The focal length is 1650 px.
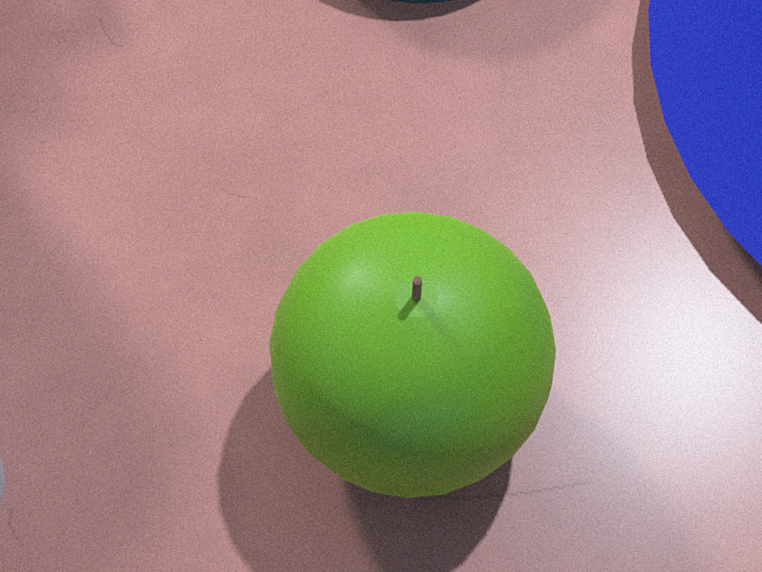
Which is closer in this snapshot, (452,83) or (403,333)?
(403,333)

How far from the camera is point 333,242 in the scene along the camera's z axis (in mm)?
450

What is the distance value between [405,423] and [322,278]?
1.79 inches

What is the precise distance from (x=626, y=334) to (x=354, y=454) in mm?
112

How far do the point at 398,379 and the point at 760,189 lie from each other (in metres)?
0.154

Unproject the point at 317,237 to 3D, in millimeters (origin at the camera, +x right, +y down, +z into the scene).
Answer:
(-20, -15, 519)

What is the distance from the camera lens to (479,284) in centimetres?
43.4

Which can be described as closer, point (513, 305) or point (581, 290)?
point (513, 305)

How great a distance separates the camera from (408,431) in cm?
42.7

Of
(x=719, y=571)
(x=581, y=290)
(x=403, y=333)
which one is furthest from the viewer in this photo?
(x=581, y=290)

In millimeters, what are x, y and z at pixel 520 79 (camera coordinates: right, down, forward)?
(46, -68, 545)

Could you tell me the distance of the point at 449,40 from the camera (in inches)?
21.71

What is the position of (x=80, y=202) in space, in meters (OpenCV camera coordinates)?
(-0.095, -0.026, 0.523)

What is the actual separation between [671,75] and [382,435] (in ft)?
0.568

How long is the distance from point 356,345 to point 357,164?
117mm

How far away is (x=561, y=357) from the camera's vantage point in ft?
1.648

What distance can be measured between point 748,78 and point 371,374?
0.186 metres

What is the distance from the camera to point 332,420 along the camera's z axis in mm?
434

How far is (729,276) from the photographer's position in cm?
51.5

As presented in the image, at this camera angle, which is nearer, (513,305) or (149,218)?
(513,305)

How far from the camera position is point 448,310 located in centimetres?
42.8

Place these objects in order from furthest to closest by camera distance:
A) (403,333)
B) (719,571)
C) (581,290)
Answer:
(581,290)
(719,571)
(403,333)

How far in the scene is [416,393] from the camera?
42.4 cm
